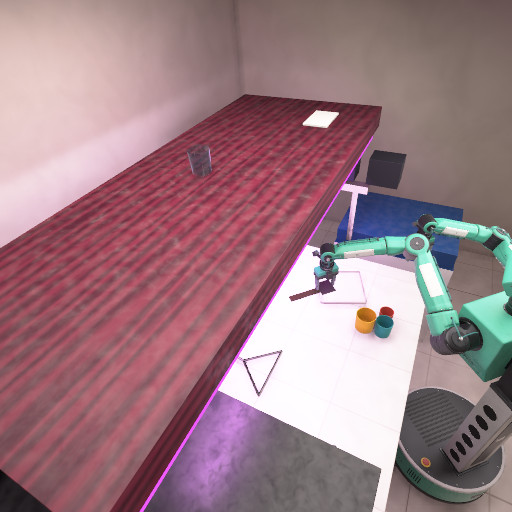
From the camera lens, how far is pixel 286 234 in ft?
3.919

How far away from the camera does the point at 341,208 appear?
3.838 m

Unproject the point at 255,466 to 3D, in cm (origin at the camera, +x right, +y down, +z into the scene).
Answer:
(-0.1, 61.5, 100.7)

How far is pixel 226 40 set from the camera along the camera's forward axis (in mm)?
3112

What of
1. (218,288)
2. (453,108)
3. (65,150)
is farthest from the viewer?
(453,108)

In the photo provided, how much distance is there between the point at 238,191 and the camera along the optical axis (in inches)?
56.48

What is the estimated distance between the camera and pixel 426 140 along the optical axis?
301.4 centimetres

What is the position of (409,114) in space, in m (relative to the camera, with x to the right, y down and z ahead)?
(1.314, -1.212, 2.950)

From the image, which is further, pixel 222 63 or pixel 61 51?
pixel 222 63

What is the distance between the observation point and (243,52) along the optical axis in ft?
10.758

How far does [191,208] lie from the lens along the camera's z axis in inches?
53.50

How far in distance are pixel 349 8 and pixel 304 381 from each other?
2.785m

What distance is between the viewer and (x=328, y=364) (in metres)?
1.682

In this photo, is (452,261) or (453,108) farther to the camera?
(453,108)

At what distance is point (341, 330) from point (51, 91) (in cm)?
202.3

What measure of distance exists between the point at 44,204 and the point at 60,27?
94.6 centimetres

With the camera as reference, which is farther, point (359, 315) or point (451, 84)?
point (451, 84)

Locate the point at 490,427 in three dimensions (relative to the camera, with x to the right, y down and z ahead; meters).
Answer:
(1.014, 0.741, 1.489)

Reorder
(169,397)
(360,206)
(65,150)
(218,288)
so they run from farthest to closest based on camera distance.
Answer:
(360,206) > (65,150) > (218,288) > (169,397)

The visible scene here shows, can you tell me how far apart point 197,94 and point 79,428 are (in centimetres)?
282.5

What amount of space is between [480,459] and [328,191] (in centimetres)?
156.0

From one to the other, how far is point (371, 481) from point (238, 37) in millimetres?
3526

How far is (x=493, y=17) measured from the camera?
2.350m
